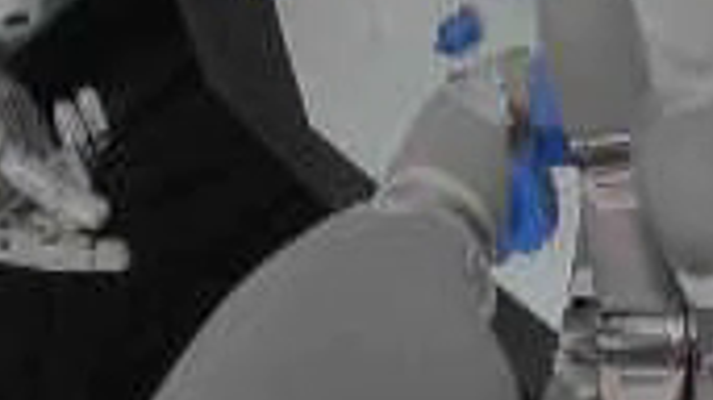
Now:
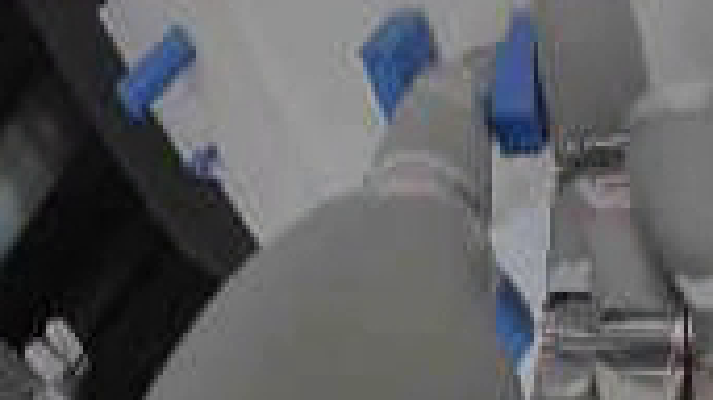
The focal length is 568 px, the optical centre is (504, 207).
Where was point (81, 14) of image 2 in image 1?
out of view
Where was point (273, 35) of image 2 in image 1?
out of view
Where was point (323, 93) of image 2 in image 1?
out of view
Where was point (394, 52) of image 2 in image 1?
out of view
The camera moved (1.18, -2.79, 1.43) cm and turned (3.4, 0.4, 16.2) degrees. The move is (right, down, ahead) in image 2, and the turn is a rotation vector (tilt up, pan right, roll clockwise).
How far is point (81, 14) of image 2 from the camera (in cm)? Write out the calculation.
Match in image 1: out of view, so can't triangulate
Depth ≈ 36.8 cm
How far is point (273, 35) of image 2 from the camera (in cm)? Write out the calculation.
Match in image 1: out of view, so can't triangulate
Depth ≈ 20.7 cm
